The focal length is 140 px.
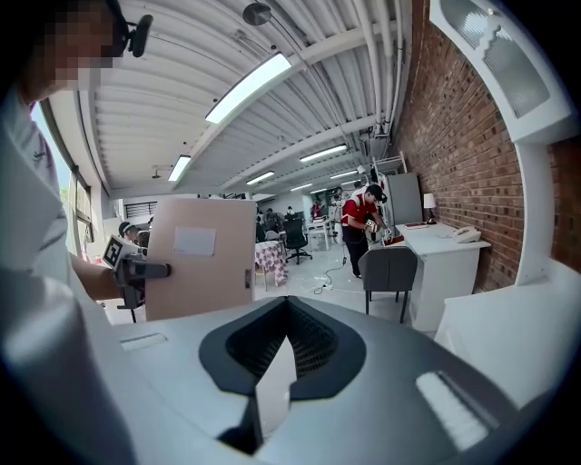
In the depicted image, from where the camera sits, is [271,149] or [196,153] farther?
[271,149]

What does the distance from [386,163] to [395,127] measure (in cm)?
85.0

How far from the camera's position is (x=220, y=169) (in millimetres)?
3585

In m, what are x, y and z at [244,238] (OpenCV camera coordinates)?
(-0.091, 0.018, 0.268)

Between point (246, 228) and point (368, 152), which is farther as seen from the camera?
point (368, 152)

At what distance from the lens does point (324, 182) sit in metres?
4.947

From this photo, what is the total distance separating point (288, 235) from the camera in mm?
3465

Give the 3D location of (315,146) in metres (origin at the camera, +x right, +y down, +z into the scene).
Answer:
(0.699, -2.249, 3.343)

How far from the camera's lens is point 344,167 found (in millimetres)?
4778

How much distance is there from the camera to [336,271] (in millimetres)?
2353

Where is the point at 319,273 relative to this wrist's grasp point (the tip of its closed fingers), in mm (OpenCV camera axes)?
(544, 754, 2291)

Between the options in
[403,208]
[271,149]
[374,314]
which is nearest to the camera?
[374,314]

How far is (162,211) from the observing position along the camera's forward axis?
0.246 meters

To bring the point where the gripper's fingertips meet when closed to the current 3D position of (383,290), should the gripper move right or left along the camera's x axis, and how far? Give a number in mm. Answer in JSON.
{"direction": "right", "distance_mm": 740}

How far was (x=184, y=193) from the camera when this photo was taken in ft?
12.614

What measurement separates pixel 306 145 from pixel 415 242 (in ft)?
10.017

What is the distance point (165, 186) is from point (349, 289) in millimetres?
5290

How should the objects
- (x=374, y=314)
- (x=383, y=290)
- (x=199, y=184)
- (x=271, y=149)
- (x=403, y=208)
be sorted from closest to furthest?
(x=383, y=290), (x=374, y=314), (x=403, y=208), (x=271, y=149), (x=199, y=184)

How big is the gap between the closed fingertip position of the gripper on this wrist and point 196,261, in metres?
0.222

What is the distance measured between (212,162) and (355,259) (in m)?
3.858

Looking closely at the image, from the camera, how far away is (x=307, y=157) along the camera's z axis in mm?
3290

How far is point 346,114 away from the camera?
2.152 meters

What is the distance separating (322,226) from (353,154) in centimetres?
284.9

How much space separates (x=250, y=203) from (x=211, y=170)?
420.1cm

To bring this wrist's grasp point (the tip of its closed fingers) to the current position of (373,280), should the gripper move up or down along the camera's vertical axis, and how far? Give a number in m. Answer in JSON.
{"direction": "down", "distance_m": 0.329}

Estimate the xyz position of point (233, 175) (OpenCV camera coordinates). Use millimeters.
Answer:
(-1927, -1861, 4350)

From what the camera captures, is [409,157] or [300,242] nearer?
[409,157]
